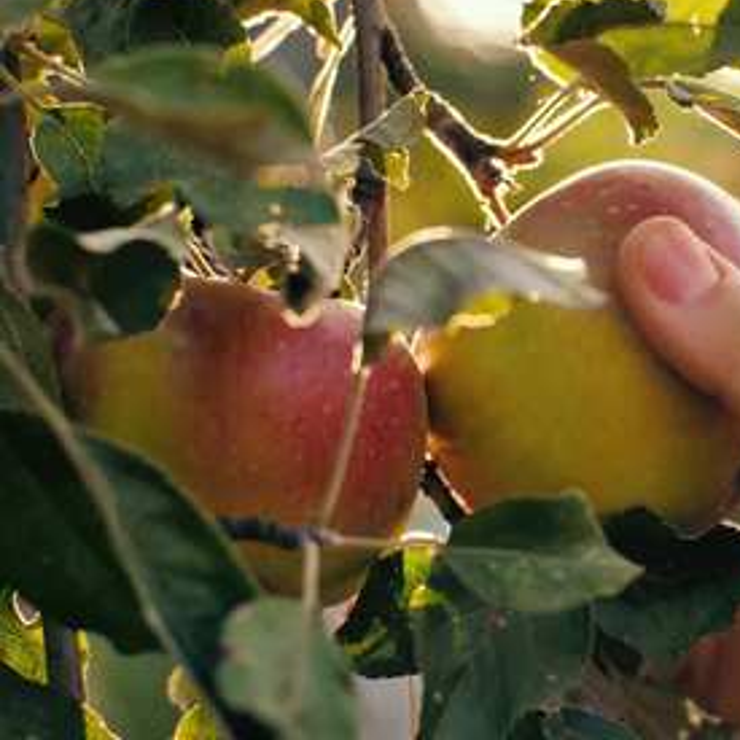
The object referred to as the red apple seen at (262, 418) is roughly 6.8 centimeters long.
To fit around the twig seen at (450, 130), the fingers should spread 0.8 centimeters.
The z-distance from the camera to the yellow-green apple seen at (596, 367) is 74.3 centimeters.
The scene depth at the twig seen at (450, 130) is 73.4 centimeters.
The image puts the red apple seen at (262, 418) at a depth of 68.5 centimeters.
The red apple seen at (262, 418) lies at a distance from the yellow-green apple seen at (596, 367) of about 8.6 centimeters.
